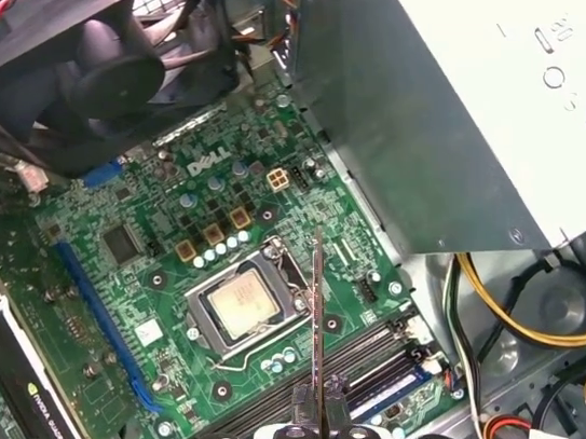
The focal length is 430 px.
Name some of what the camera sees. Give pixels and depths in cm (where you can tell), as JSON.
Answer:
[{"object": "power supply", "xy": [465, 113], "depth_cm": 12.2}, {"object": "ram", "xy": [317, 316]}, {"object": "fan", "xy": [110, 57], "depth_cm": 14.5}, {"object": "processor socket", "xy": [242, 301], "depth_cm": 24.5}]

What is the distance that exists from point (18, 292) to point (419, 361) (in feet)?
0.669

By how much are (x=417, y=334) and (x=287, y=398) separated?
0.082 m

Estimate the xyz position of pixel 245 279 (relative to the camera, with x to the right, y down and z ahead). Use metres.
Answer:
(-0.027, 0.035, 0.247)

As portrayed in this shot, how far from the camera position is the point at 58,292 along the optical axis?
8.40 inches

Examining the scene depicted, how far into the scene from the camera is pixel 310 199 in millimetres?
260

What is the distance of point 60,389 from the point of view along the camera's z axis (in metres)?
0.173

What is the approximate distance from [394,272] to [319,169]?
76 mm

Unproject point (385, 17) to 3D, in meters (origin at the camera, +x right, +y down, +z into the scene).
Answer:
(0.029, -0.062, 0.134)

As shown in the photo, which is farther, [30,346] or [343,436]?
[30,346]

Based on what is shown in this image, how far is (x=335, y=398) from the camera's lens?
13.4 cm

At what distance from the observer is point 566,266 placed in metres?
0.271

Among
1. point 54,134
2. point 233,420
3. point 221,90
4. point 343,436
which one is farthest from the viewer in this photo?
point 233,420

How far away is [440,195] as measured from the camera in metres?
0.167

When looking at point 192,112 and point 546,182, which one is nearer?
point 546,182

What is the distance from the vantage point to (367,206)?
0.267 m

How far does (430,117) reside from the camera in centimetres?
14.2

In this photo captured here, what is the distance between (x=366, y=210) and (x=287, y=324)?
85 mm
